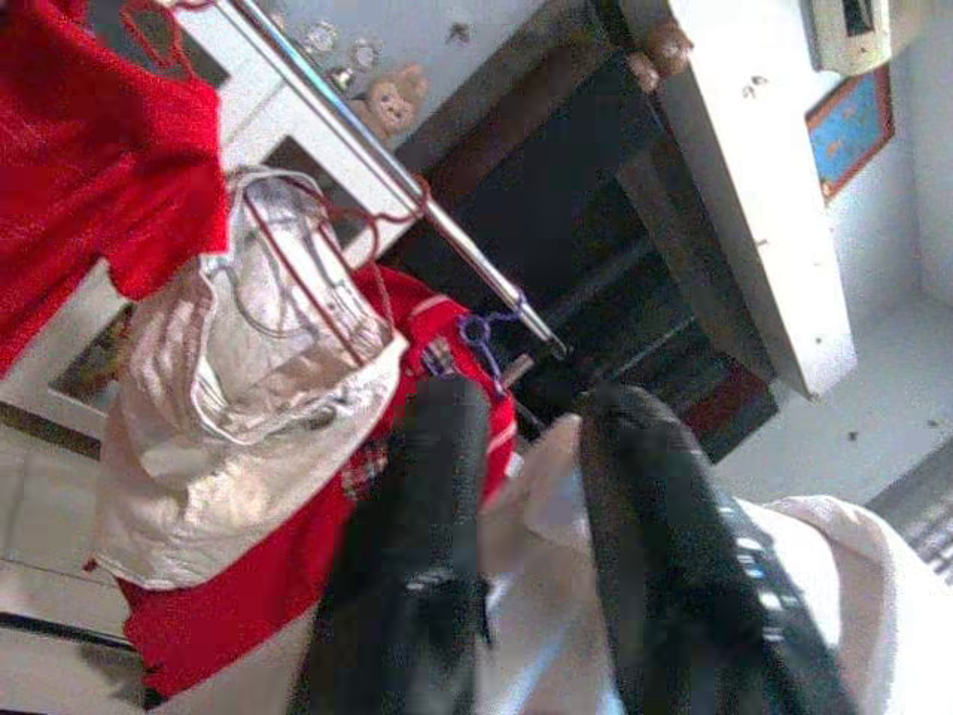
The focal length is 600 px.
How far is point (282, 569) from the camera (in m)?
0.862
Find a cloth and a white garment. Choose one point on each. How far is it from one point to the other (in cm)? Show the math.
Cloth: pixel (110, 172), depth ≈ 51.8 cm
White garment: pixel (246, 402), depth ≈ 73.4 cm
Gap across the image ≈ 22.0 cm
Depth gap = 73.4 - 51.8 = 21.6 cm
Distance = sqrt(gap across the image^2 + depth gap^2) = sqrt(22.0^2 + 21.6^2) = 30.8 cm
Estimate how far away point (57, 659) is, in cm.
91.5
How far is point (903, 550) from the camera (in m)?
0.127
